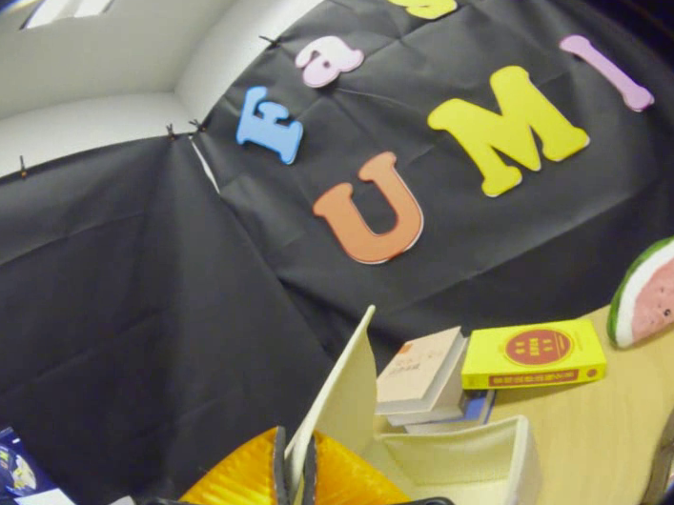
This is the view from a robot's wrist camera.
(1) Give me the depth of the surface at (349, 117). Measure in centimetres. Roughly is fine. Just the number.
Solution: 88
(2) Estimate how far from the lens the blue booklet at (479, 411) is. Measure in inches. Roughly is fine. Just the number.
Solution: 17
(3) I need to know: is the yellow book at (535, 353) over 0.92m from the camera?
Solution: No
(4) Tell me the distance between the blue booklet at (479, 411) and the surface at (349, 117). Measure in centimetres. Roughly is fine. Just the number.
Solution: 94
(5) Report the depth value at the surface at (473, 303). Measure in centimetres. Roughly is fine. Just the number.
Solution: 80
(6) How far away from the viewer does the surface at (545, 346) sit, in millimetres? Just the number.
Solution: 438
